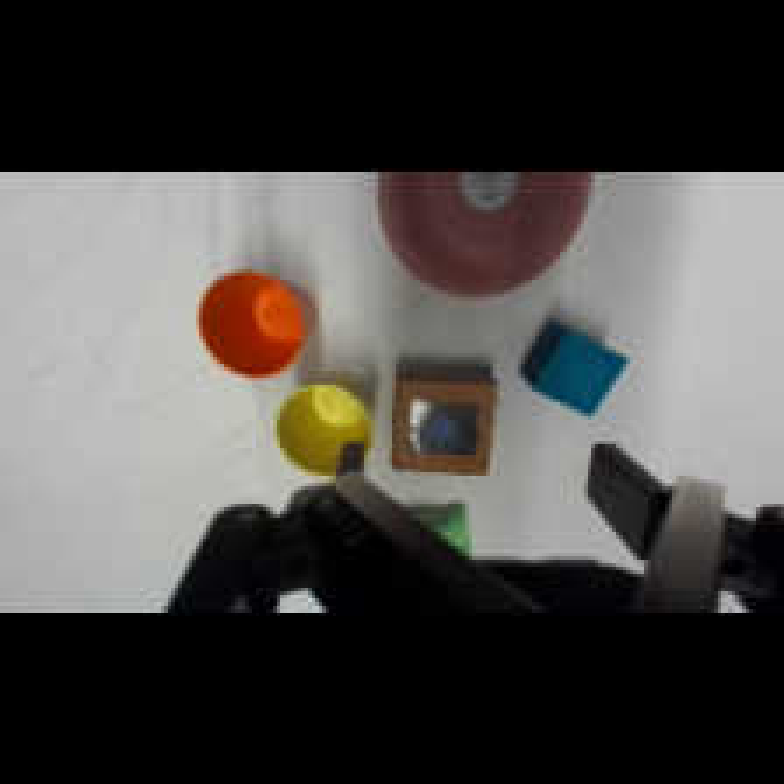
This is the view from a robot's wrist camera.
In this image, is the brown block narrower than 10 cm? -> Yep
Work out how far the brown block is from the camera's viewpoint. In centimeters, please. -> 36.2 cm
